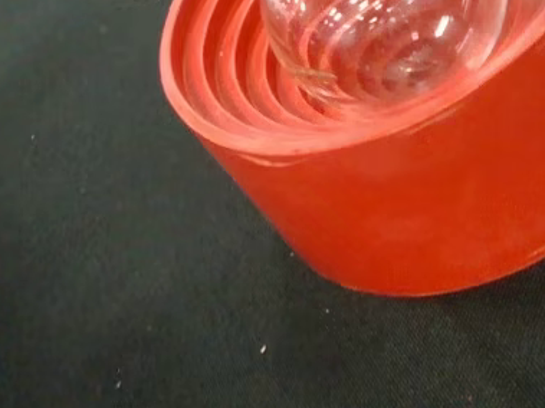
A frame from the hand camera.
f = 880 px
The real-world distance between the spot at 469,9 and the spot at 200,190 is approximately 3.9 inches.
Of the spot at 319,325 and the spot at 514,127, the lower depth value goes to the spot at 514,127.
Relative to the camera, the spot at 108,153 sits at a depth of 10.5 inches.
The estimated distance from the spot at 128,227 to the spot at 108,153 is 1.4 inches.
